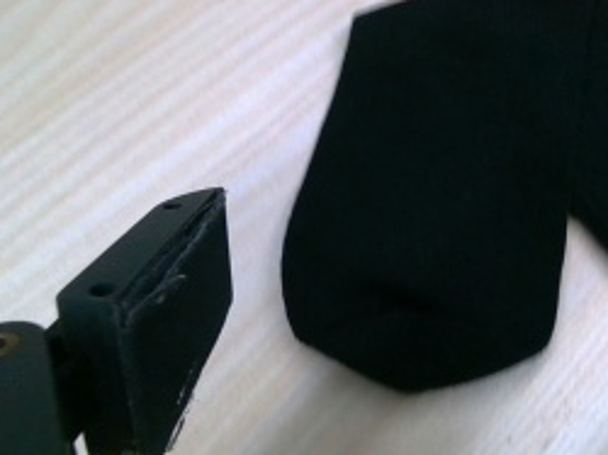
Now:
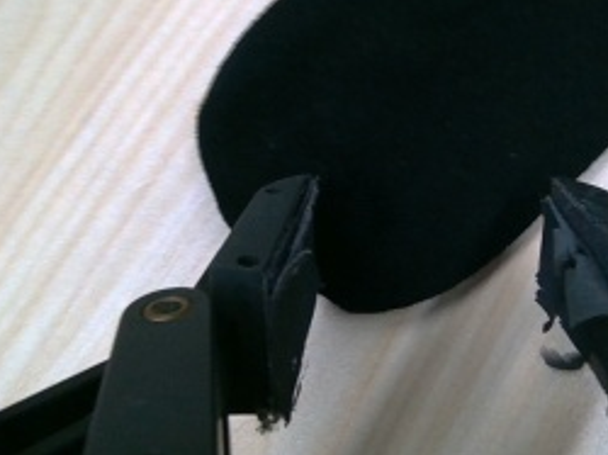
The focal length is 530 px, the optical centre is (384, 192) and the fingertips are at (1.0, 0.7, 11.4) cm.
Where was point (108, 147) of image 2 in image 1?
[45, 156]
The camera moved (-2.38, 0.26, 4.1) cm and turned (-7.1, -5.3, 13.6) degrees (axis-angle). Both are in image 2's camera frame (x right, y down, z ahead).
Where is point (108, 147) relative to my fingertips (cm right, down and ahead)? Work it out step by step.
In image 1: (45, 156)
Lens distortion: small
With the camera's turn undone = (45, 156) rotated by (7.1, 5.3, -13.6) degrees = (102, 165)
Shift in y = 165 - 147 = 18 px
Pixels from centre = 165 - 192 = -27 px
Depth = (focal length * move down - pixels from centre * move ahead) / shift = (530 * 0.26 - (-27) * 4.1) / 18 = (137.8 - (-110.7)) / 18 = 248.5 / 18 = 13.8 cm
Right of the camera = (x - centre x) * depth / focal length = (108 - 384) * 13.8 / 530 = -7.2 cm
Down from the camera = (y - centre y) * depth / focal length = (147 - 192) * 13.8 / 530 = -1.2 cm
Offset = (right, down, depth) - fingertips = (-7.2, -1.2, 13.8) - (1.0, 0.7, 11.4) = (-8.2, -1.9, 2.4) cm
If I closed now, would that point be between the fingertips? no
